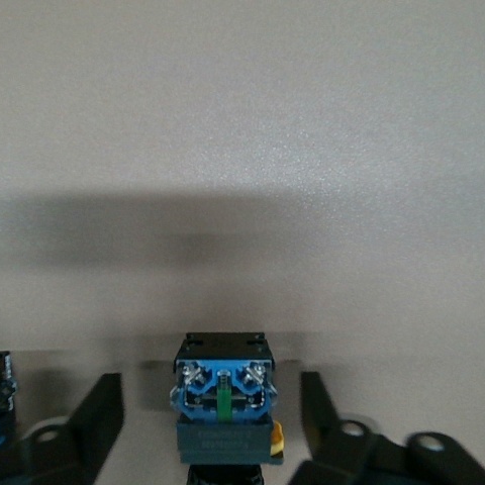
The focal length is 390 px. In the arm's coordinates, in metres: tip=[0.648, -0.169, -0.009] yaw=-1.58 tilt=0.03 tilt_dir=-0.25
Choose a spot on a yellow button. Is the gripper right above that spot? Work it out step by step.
Yellow button: pixel (277, 439)
Spot straight below the gripper: (211, 386)
Offset right in the picture ≈ 0.024 m
Offset up in the picture ≈ -0.008 m
Picture right, in the arm's axes = (cos(yaw), sin(yaw)) = (cos(-1.58), sin(-1.58)) = (-0.009, -1.000)
Picture up, in the arm's axes = (-sin(yaw), cos(yaw)) = (1.000, -0.009)
Move = offset right × picture right + offset up × picture up = 0.024 × (-0.009, -1.000) + (-0.008) × (1.000, -0.009) = (-0.008, -0.024) m
Goal = tip + move = (0.648, -0.169) + (-0.008, -0.024) = (0.640, -0.193) m
Distance to move = √((-0.008)² + (-0.024)²) = 0.025 m
Lined up (within 0.02 m)? 0.025 ≥ 0.02, so no
